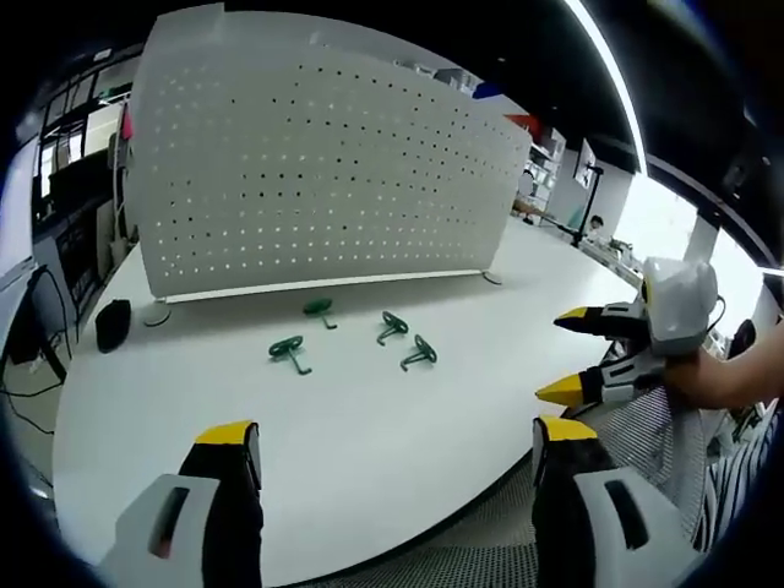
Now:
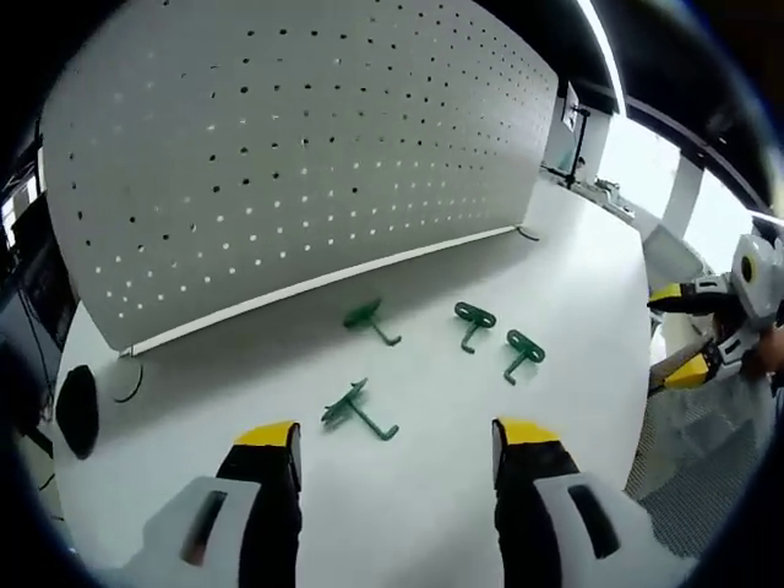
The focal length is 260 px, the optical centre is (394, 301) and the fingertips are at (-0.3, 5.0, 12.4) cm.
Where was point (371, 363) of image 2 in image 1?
[311, 336]
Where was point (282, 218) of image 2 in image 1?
[281, 238]
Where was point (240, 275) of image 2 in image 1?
[249, 269]
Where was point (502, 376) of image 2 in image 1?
[399, 364]
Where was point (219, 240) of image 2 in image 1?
[239, 244]
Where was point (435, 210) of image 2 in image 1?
[406, 248]
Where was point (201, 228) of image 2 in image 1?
[229, 233]
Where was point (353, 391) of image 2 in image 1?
[292, 342]
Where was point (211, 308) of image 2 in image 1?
[225, 285]
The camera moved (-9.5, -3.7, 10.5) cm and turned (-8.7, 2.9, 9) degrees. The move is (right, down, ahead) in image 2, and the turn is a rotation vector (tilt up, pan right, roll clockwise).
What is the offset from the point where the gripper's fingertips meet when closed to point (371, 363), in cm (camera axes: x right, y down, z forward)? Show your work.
Same point in image 1: (311, 336)
Lens distortion: small
With the camera's turn undone = (311, 336) rotated by (8.7, -2.9, -9) degrees = (301, 310)
Parallax in x = 301 - 371 = -70 px
Pixels from centre = 301 - 394 = -93 px
Depth = (focal length * move right - pixels from centre * move ahead) / parallax = (260 * (-9.5) - (-93) * 10.5) / (-70) = (-2470 - (-976.5)) / (-70) = -1493.5 / (-70) = 21.3 cm
Right of the camera = (x - centre x) * depth / focal length = (371 - 394) * 21.3 / 260 = -1.9 cm
Down from the camera = (y - centre y) * depth / focal length = (363 - 301) * 21.3 / 260 = 5.1 cm
Offset = (right, down, depth) - fingertips = (-1.9, 5.1, 21.3) - (-0.3, 5.0, 12.4) = (-1.6, 0.1, 8.9) cm
Between the fingers? no
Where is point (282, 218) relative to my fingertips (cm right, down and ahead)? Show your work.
Same point in image 1: (281, 238)
Lens distortion: too large to triangulate
Depth ~ 20.6 cm
Right of the camera ~ -9.9 cm
Down from the camera ~ -7.3 cm
Offset = (right, down, depth) - fingertips = (-9.9, -7.3, 20.6) - (-0.3, 5.0, 12.4) = (-9.6, -12.3, 8.2) cm
Between the fingers? no
